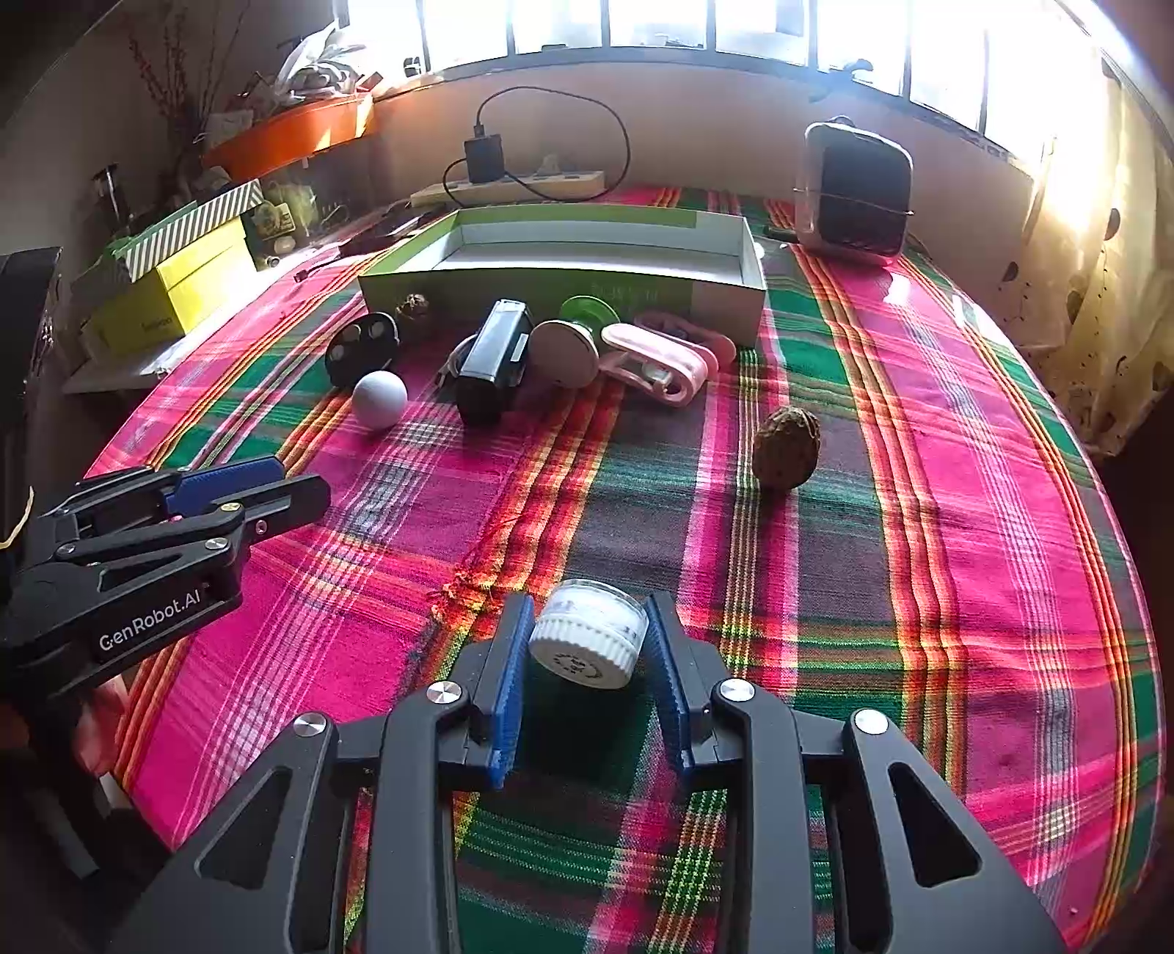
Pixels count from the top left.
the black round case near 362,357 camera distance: 21 cm
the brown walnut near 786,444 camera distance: 14 cm
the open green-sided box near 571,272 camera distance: 21 cm
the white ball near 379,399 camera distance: 18 cm
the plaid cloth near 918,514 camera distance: 14 cm
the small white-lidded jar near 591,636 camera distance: 10 cm
